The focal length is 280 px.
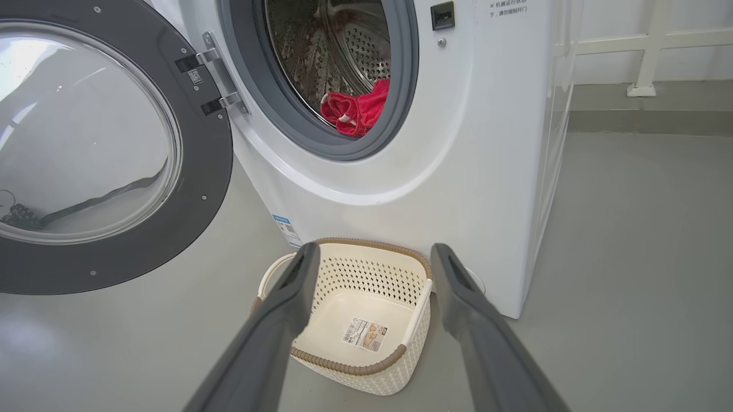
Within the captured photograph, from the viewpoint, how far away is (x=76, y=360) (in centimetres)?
71.8

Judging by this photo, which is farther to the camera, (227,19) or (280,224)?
(280,224)

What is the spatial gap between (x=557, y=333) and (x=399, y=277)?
285 mm

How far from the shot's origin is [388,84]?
0.459 m

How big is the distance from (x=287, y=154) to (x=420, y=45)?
340 millimetres

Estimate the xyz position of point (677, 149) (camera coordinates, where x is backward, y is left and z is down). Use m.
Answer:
(-0.731, -0.866, -0.222)

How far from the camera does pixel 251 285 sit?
76.6 centimetres

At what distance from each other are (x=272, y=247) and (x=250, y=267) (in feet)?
0.294

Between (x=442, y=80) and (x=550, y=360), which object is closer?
(x=442, y=80)

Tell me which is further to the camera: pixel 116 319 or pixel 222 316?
pixel 116 319

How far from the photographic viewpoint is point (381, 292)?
1.996 feet

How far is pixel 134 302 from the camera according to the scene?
0.849 metres

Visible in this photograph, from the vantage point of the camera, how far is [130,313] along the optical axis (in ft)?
2.660

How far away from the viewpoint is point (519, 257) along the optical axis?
0.386 meters

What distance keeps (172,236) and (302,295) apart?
1.734 ft

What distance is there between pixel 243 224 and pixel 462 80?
36.89 inches

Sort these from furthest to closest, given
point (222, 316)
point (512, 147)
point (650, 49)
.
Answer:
point (650, 49)
point (222, 316)
point (512, 147)

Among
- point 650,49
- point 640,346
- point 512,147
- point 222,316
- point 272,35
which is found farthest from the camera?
point 650,49

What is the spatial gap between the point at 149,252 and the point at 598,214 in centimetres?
92.9

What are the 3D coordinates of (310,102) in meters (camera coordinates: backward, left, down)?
(-0.570, 0.110, -0.260)

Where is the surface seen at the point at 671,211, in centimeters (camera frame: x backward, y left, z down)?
(-58.7, -67.6, -4.1)

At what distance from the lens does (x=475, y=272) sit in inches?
17.84

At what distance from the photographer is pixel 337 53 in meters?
0.750
